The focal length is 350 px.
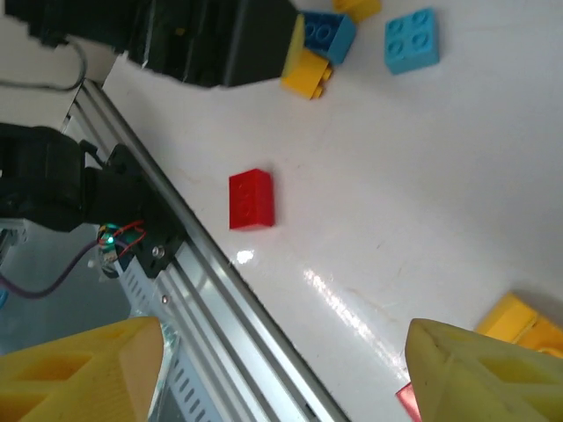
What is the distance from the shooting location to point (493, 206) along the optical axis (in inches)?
7.89

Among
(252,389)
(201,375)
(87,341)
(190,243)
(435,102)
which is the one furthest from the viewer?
(190,243)

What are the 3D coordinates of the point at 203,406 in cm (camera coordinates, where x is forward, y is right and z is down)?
(30.9, -6.9, 17.7)

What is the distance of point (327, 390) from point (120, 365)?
20.8 cm

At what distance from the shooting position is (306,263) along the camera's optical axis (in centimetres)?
26.9

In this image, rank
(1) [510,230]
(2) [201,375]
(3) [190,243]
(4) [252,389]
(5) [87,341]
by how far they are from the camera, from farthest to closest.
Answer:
(3) [190,243], (2) [201,375], (4) [252,389], (1) [510,230], (5) [87,341]

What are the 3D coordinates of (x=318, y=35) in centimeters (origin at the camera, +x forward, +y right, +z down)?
(27.0, 3.0, -13.8)

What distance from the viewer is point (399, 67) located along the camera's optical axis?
24.1cm

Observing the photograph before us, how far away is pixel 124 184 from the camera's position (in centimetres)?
37.8

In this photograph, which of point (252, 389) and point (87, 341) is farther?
point (252, 389)

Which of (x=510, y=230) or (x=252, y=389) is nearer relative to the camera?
(x=510, y=230)

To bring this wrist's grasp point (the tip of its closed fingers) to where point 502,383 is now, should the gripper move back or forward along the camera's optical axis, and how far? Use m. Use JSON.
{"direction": "back", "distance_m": 0.033}

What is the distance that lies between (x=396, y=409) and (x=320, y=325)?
70 millimetres

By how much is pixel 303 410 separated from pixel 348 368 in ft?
0.171

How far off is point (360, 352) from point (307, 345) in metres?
0.042

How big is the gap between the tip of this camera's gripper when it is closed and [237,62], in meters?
0.141

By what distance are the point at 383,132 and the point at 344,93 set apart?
1.99 inches

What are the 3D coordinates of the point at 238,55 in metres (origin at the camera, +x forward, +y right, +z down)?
(0.177, -0.021, -0.080)

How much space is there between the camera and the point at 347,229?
0.254 metres

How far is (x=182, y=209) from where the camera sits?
1.223 feet

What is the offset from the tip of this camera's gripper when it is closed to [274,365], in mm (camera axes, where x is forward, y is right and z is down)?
(180, -5, 89)

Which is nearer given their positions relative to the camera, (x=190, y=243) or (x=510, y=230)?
(x=510, y=230)

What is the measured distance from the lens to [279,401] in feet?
0.868

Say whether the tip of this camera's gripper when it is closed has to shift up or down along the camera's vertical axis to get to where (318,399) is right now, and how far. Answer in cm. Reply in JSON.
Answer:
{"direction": "down", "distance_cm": 10.1}

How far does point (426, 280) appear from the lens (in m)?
0.216

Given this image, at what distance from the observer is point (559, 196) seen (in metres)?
0.183

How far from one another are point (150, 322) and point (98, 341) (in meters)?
0.014
